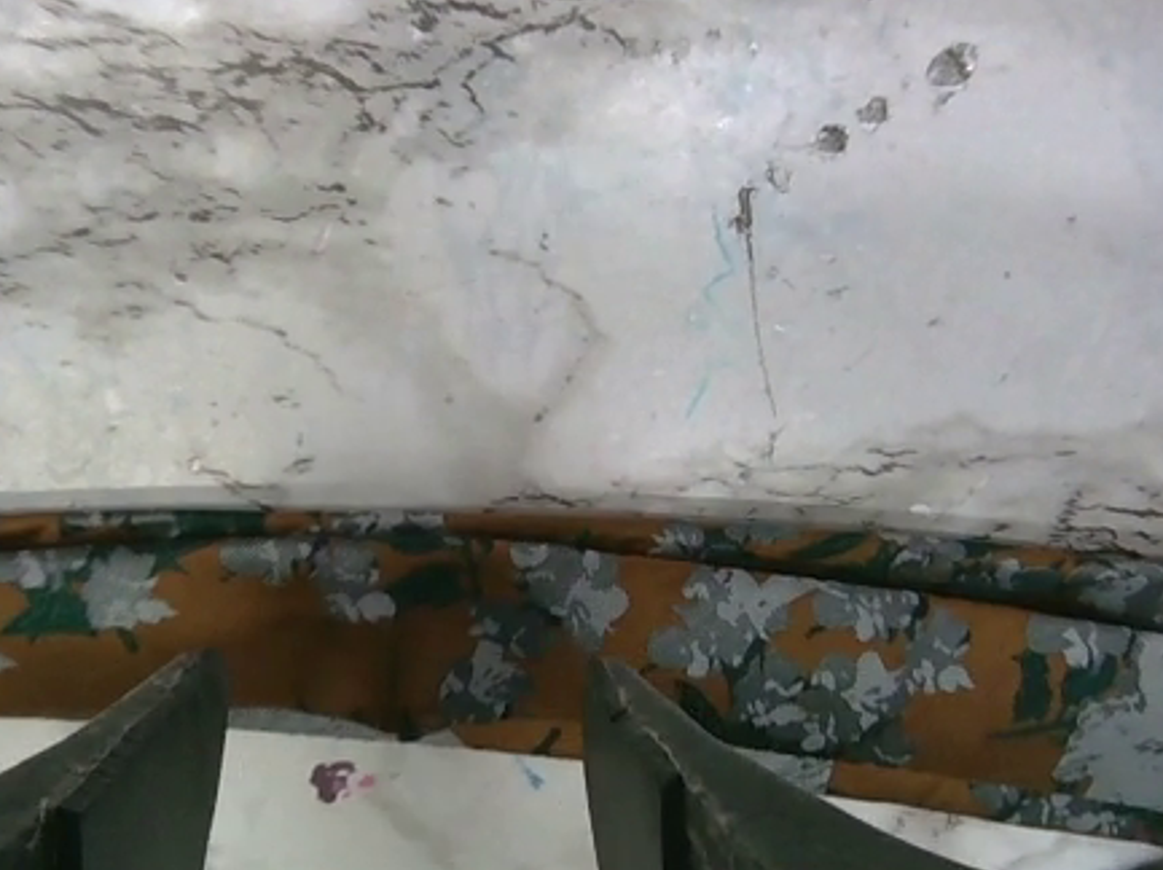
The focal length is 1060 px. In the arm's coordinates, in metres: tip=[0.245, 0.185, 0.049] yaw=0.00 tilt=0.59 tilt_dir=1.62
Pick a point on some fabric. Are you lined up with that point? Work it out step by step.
Fabric: at (1097, 694)
Going straight down, the gripper lands at: (410, 627)
Offset right in the image: about 0.114 m
Offset up in the image: about -0.014 m
Image right, in the arm's axes = (cos(yaw), sin(yaw)) = (cos(0.00), sin(0.00)) = (1.000, 0.000)
Image up, in the arm's axes = (-sin(yaw), cos(yaw)) = (0.000, 1.000)
Move = offset right * image right + offset up * image up = 0.114 * (1.000, 0.000) + (-0.014) * (0.000, 1.000) = (0.114, -0.014) m
Goal = tip + move = (0.245, 0.185) + (0.114, -0.014) = (0.359, 0.171) m
Length of the move = sqrt(0.114^2 + (-0.014)^2) = 0.115 m
Lined up (within 0.02 m)? 0.115 >= 0.02, so no
